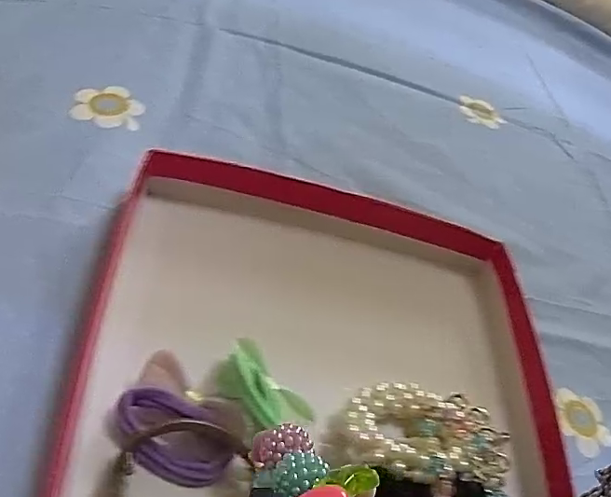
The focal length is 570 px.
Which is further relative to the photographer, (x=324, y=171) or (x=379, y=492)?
(x=324, y=171)

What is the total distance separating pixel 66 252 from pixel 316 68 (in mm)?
270

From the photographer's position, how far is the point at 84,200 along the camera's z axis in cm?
28.4

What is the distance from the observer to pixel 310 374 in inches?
10.06

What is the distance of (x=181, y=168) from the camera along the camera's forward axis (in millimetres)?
299

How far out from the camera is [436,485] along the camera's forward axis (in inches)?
8.12

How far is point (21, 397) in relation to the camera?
0.201 meters

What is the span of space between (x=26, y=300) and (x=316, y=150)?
210mm

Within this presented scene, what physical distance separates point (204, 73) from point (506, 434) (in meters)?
0.309

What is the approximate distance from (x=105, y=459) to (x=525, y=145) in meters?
0.431

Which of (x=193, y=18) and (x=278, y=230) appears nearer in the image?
(x=278, y=230)

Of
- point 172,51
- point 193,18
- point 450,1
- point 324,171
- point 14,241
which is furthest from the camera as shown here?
point 450,1

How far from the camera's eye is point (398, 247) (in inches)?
13.07

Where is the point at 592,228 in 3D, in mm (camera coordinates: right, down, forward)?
(236, -25, 434)

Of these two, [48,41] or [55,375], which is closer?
[55,375]

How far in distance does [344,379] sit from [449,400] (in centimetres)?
5.4

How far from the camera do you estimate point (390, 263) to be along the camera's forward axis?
1.064 ft

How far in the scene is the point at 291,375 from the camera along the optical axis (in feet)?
0.828

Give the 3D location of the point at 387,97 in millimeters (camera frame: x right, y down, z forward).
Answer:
(66, -125, 457)

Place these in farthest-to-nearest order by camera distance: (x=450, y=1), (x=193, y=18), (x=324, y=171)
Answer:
(x=450, y=1) → (x=193, y=18) → (x=324, y=171)

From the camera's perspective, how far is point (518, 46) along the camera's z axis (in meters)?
0.670

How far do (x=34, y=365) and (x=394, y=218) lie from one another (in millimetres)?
206

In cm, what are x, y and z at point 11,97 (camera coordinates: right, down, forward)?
(-18.3, -10.4, 32.5)
